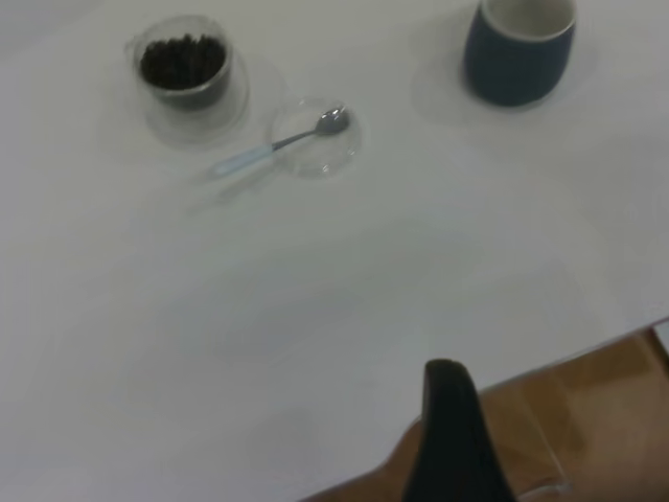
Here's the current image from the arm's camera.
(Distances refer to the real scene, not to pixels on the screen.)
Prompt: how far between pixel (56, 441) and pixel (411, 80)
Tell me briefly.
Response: roughly 44.9 centimeters

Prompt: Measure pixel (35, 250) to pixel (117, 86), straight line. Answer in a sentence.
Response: My estimate is 18.5 centimeters.

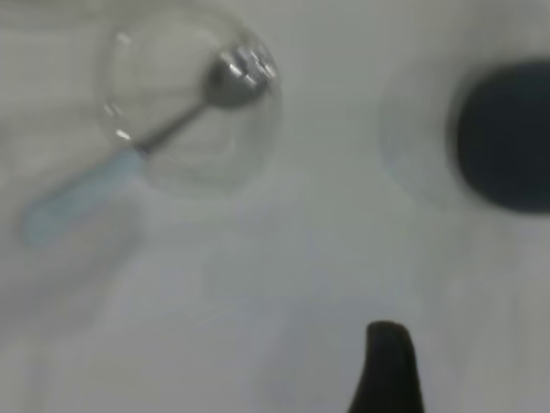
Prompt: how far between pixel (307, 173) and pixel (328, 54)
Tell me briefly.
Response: roughly 6.6 centimeters

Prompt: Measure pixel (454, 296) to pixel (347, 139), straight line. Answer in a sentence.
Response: My estimate is 13.0 centimeters.

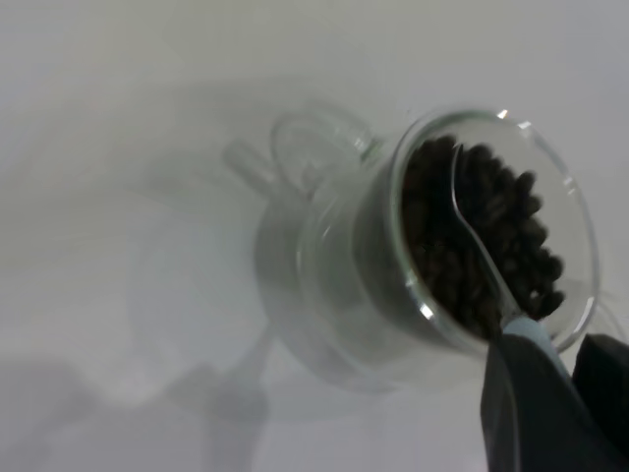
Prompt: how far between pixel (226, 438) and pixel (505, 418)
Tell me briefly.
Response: roughly 13.7 centimeters

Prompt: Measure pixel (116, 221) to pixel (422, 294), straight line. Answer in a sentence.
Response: My estimate is 11.7 centimeters.

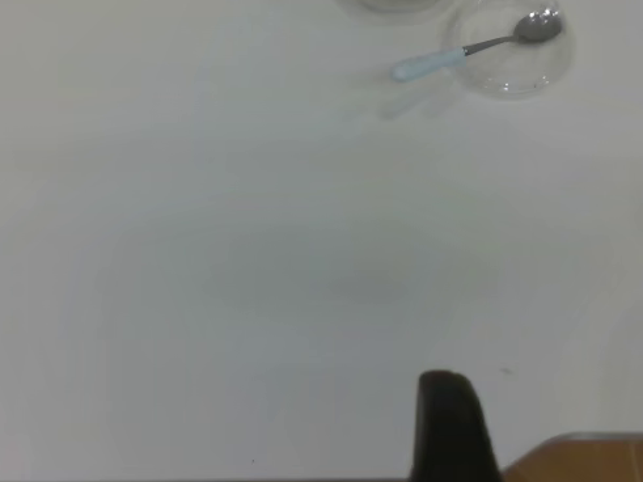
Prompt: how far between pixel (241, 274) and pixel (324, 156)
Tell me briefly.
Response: roughly 10.1 centimeters

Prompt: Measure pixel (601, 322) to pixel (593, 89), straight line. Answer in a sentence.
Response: My estimate is 17.1 centimeters.

